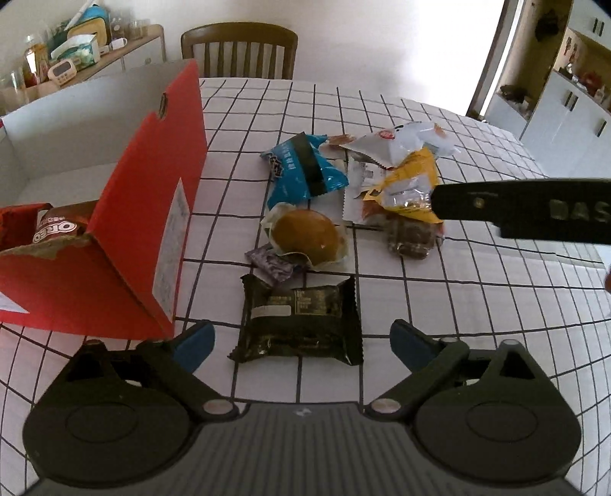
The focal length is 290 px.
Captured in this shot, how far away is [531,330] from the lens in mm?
179

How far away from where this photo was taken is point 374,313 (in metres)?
0.18

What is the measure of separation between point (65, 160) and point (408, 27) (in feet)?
3.50

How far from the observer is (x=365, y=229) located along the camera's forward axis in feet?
0.75

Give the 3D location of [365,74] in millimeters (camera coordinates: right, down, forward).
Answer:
(236, -672, 897)

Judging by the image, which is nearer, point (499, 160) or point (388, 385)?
point (388, 385)

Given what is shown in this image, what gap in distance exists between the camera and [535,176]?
339 mm

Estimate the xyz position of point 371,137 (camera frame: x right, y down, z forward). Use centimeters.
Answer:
(6.6, -11.1, 24.9)

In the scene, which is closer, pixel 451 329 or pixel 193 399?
pixel 193 399

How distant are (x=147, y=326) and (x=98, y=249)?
0.234 ft

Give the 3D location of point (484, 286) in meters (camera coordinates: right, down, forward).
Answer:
(0.153, 0.027, 0.204)

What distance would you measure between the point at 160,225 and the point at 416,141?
0.24 metres

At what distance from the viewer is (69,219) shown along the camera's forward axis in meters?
0.15

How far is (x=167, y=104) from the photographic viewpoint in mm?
144

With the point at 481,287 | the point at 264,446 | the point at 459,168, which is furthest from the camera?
the point at 459,168

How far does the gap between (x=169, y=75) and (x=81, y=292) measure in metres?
0.20

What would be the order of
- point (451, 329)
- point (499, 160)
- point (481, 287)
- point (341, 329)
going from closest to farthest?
1. point (341, 329)
2. point (451, 329)
3. point (481, 287)
4. point (499, 160)

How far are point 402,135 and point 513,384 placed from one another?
24.1cm

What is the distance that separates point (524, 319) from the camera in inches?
7.30

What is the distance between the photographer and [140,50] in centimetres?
62.3

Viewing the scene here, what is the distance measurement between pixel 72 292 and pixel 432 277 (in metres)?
0.23

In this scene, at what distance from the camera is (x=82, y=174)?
9.56 inches
